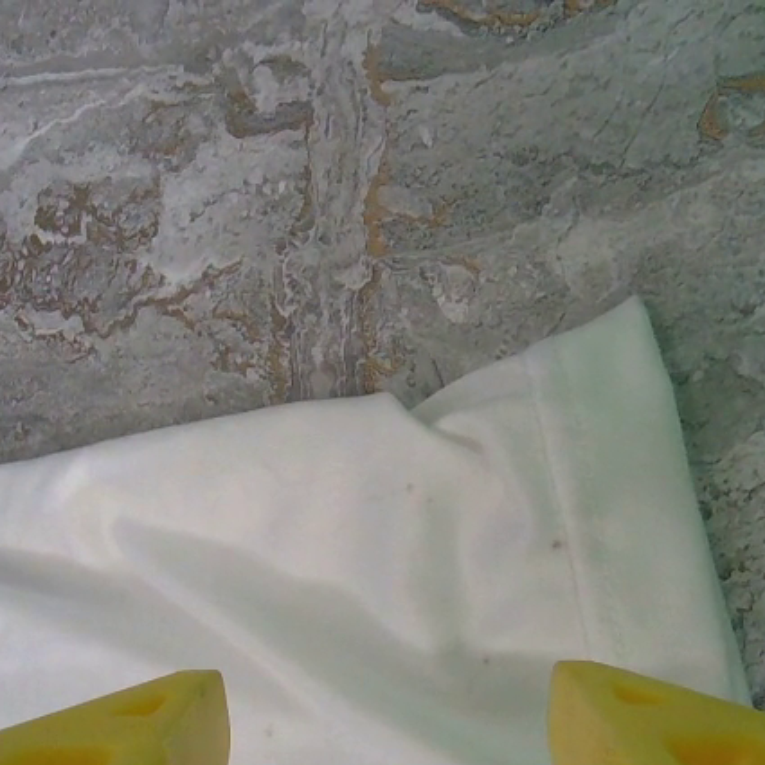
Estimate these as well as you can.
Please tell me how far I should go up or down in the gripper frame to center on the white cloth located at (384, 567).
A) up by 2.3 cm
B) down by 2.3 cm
B
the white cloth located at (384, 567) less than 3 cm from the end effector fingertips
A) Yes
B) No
B
